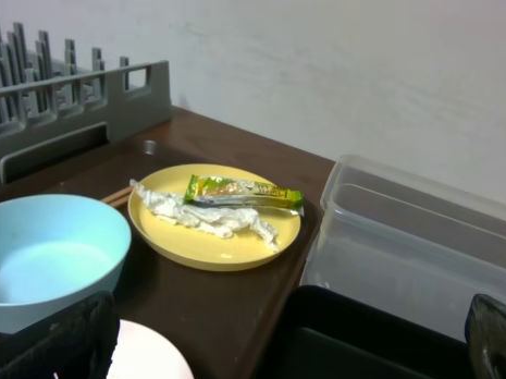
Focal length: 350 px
<question>Does the plate at (207, 252) appear on the right-hand side relative to the gripper? Answer yes or no.</question>
<answer>No.</answer>
<question>How far apart sideways are the gripper tips and the bowl at (35, 251), and in what direction? Roughly is fine. Reply in plain English.</question>
<answer>21 centimeters to the left to line up with the bowl at (35, 251).</answer>
<question>How much left-right adjustment before the fingers are lined up with the white tissue at (219, 222)? Roughly is fine. Reply in plain English.</question>
<answer>8 centimeters to the left to line up with the white tissue at (219, 222).</answer>
<question>how far from the green-and-yellow wrapper at (211, 191) are the gripper tips right now
Roughly is fine. Tell me briefly.</question>
<answer>Roughly 31 centimeters.</answer>
<question>Along the line the hand is pointing, how far ahead of the fingertips does the bowl at (35, 251) lie? Roughly is fine. Answer in a sentence.</question>
<answer>It's 17 centimeters.</answer>
<question>Compute the distance along the gripper's forward axis from the finger tips to the white tissue at (219, 222). Roughly is fine. Tell me briefly.</question>
<answer>Roughly 27 centimeters.</answer>
<question>how far forward along the gripper's pointing direction is the plate at (207, 252) relative to the finger tips
Roughly is fine. Tell me briefly.</question>
<answer>Still 22 centimeters.</answer>
